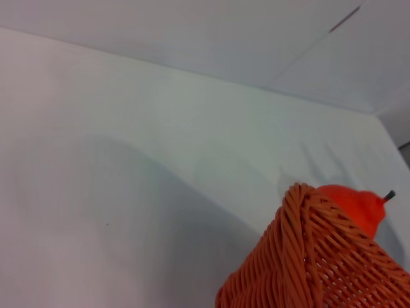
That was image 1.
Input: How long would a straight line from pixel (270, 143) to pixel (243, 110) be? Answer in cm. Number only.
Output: 5.4
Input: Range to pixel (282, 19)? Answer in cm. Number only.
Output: 41.7
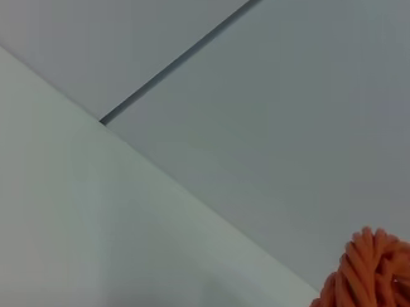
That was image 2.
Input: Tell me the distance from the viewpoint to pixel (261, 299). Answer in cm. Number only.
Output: 45.6
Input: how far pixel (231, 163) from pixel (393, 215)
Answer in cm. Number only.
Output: 10.5
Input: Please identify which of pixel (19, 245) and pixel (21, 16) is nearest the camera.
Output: pixel (19, 245)
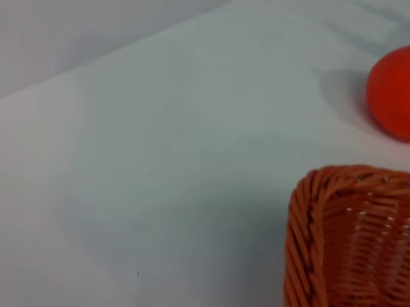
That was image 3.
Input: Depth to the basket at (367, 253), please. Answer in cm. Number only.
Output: 29.8
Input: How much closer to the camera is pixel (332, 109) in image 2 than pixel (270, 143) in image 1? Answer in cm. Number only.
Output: 8.9
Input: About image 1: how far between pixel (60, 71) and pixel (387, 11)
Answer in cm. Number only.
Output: 37.0
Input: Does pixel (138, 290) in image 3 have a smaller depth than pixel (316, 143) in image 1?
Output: yes
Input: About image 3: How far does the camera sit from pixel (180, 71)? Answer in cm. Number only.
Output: 42.0
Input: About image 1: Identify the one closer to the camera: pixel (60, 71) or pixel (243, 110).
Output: pixel (60, 71)
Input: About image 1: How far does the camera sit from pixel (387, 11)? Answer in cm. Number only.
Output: 45.6
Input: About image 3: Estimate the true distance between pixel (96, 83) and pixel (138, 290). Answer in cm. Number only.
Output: 18.3
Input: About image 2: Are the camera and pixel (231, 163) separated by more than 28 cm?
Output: yes
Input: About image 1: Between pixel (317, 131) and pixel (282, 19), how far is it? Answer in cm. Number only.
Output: 22.7
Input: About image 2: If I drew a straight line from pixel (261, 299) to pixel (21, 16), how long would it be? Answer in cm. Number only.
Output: 21.2
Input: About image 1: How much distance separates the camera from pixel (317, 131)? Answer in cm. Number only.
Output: 59.5
